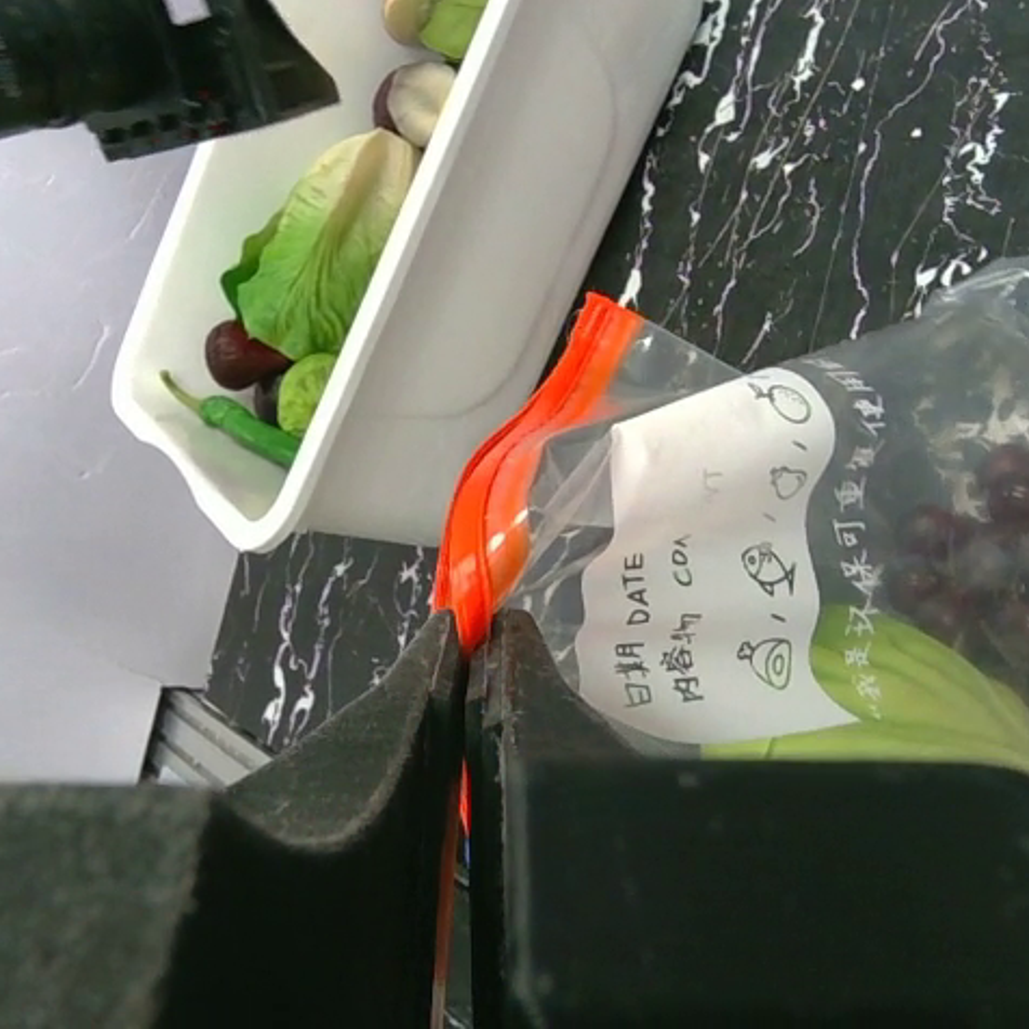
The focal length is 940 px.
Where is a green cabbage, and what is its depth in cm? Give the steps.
Pixel: (303, 271)
Opposite edges: (267, 343), (372, 132)
Apparent size = √((372 - 267)² + (343 - 132)²) = 236 px
Actual size ≈ 16.3 cm
Distance from the camera = focal length × actual size / apparent size = 940 × 16.3 / 236 = 64.9 cm
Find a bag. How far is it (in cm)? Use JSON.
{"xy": [762, 612], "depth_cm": 15.9}
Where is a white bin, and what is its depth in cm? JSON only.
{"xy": [578, 50], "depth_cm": 47.9}
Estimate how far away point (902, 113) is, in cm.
43.4
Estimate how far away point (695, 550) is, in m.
0.152
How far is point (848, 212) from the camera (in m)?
0.444
